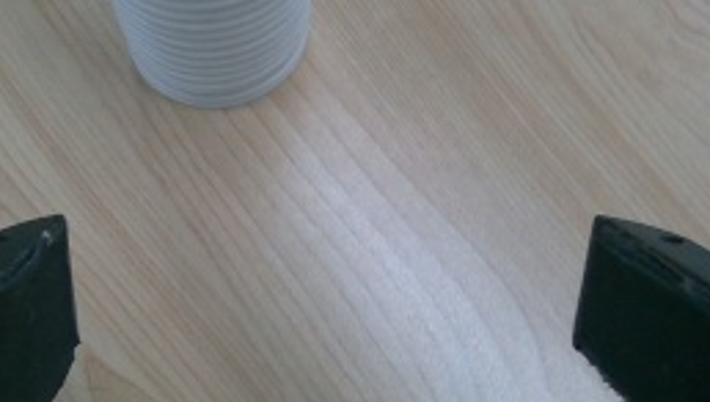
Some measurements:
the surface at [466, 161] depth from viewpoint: 237 millimetres
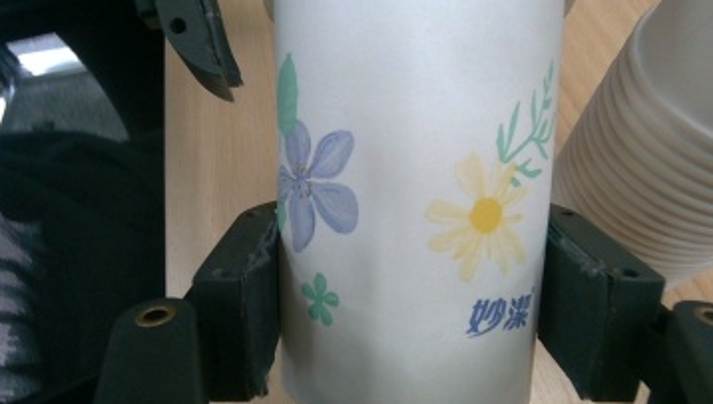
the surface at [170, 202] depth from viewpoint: 223 millimetres
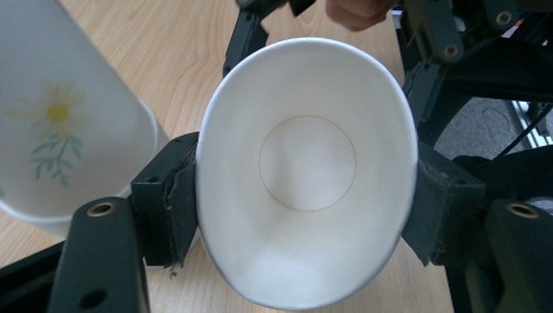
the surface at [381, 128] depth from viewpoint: 93 millimetres
